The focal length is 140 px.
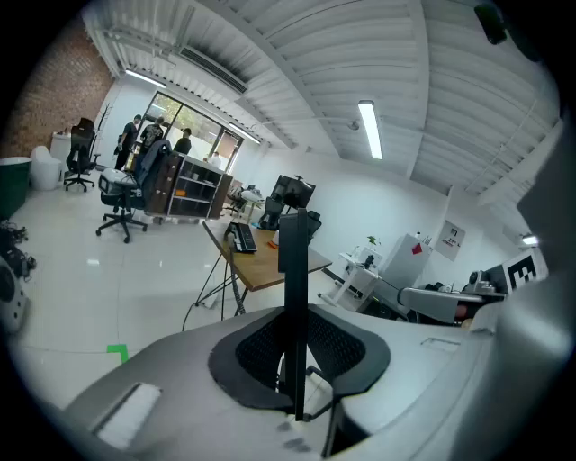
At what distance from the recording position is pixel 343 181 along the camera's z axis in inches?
107.14

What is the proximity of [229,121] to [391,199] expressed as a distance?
476.5 centimetres

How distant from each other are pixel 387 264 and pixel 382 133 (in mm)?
2031

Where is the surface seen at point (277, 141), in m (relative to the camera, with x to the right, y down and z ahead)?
(-0.395, -2.868, 3.860)

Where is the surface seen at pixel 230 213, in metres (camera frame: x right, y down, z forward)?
(-1.633, -0.492, 3.557)

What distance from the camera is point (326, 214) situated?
2832mm

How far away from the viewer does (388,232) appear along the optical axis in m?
2.14

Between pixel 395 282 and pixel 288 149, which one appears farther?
pixel 288 149

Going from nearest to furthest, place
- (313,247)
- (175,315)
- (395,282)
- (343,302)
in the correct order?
(175,315) < (395,282) < (343,302) < (313,247)

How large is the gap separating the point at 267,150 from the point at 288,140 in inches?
42.56

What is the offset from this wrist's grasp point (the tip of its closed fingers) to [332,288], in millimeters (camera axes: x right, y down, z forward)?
(727, 934, 2086)

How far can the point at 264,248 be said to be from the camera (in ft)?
2.63

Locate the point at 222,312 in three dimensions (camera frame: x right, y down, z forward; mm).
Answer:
(-403, 488, 696)

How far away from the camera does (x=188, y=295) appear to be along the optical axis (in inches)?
34.66

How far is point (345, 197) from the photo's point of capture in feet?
8.73

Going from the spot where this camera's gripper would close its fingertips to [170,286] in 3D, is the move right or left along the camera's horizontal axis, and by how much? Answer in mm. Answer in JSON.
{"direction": "left", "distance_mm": 975}

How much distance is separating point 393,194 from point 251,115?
350.7 cm

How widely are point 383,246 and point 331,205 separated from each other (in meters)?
1.31

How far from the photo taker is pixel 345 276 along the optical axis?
8.159 ft

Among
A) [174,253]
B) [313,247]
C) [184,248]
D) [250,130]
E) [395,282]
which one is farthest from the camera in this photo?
[250,130]

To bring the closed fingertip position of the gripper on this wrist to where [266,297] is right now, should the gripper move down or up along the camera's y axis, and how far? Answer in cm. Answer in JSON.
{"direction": "down", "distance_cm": 66.1}

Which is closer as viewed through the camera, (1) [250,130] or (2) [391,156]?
(2) [391,156]

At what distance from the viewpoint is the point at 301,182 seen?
298.0cm

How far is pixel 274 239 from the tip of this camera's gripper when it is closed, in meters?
0.80

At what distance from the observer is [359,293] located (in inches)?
88.43

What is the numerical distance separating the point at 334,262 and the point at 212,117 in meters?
5.17

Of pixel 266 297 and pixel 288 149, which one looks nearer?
pixel 266 297
